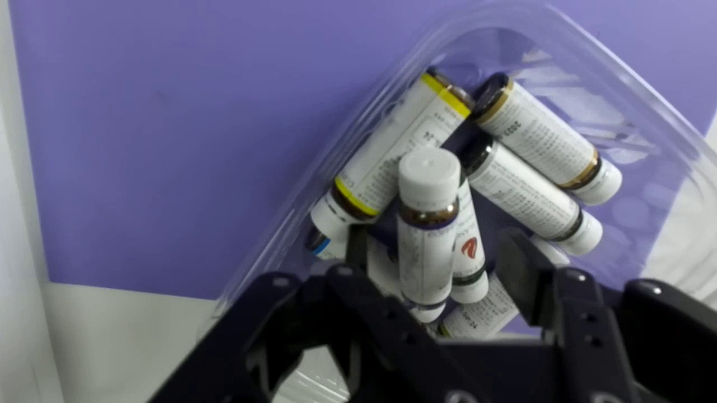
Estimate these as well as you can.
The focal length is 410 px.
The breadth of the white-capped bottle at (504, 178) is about 2.3 cm.
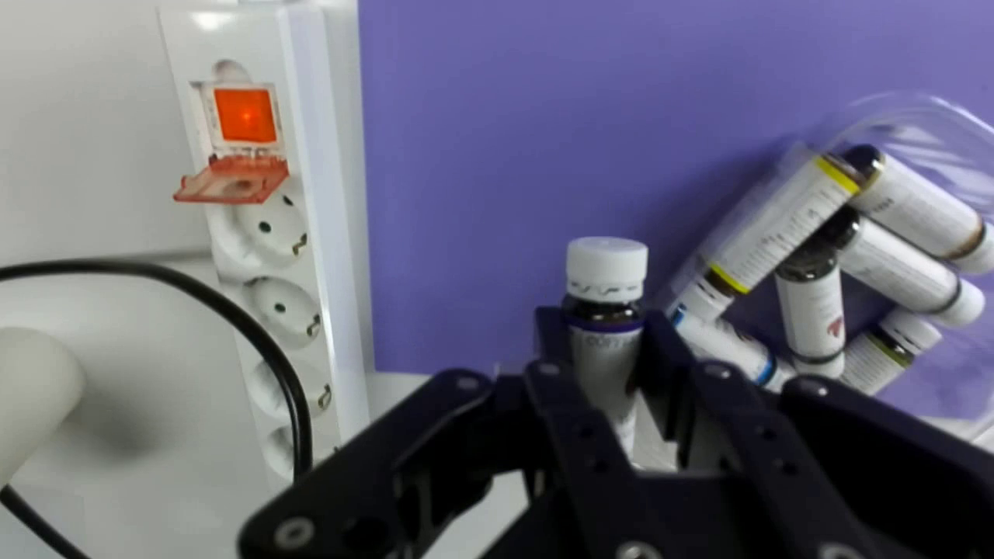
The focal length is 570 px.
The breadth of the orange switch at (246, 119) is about 2.2 cm.
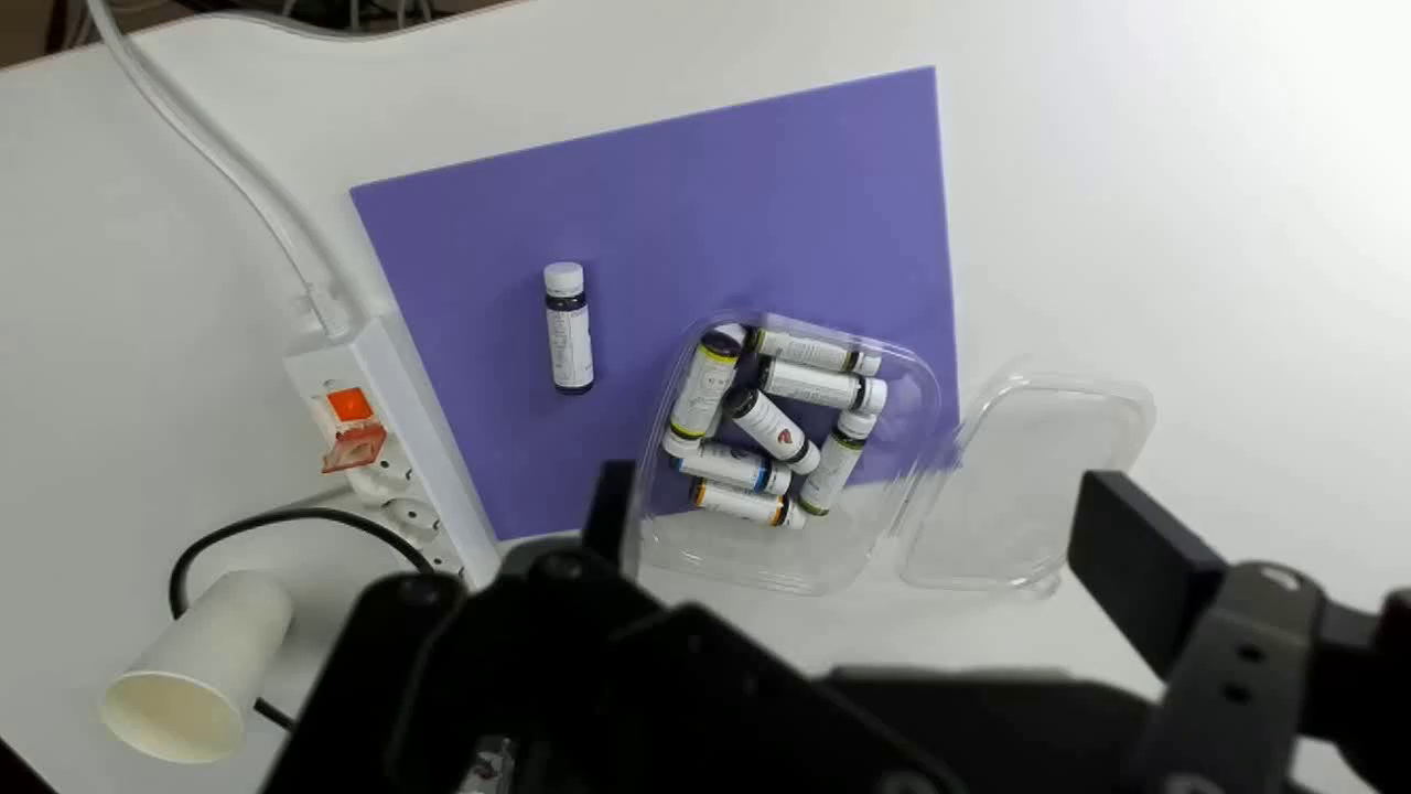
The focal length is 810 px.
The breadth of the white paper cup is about 7.7 cm.
